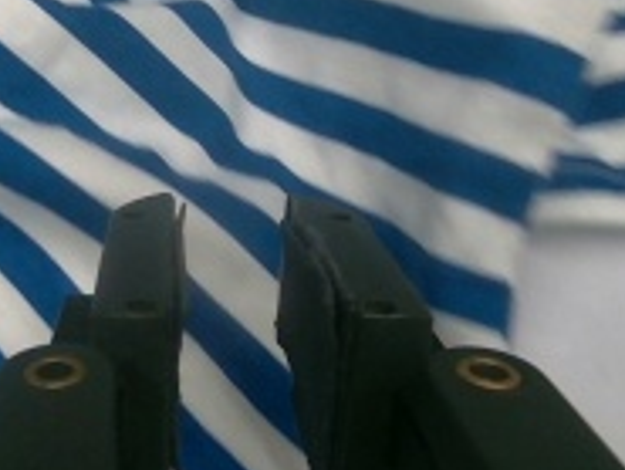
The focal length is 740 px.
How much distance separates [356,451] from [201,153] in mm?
89

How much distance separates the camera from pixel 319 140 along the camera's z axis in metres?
0.159

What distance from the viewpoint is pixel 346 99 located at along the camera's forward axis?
0.526ft

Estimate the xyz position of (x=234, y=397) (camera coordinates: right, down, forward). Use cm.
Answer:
(-1.4, 2.9, 13.0)

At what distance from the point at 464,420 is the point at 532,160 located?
0.309ft

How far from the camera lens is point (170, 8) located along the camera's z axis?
0.162 m

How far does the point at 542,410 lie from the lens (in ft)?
0.232

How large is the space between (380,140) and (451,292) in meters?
0.037

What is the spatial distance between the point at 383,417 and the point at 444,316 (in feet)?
0.180

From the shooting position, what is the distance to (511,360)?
0.079 meters

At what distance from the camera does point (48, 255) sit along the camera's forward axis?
0.134 metres

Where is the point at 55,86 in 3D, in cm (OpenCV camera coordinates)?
(-5.6, -3.2, 15.3)

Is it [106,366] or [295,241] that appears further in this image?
[295,241]

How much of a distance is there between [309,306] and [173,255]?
0.058 feet

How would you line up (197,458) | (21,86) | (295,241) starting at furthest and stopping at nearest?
(21,86) → (197,458) → (295,241)

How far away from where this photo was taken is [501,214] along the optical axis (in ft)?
0.490

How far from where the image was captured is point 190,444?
4.95 inches

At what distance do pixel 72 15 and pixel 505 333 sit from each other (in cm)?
11.1

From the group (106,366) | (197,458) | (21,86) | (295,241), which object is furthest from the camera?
(21,86)

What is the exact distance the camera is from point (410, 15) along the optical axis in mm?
159

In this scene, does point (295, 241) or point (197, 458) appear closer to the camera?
point (295, 241)

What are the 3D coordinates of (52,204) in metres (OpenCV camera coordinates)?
(-0.052, -0.006, 0.142)

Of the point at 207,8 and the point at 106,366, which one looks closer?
the point at 106,366
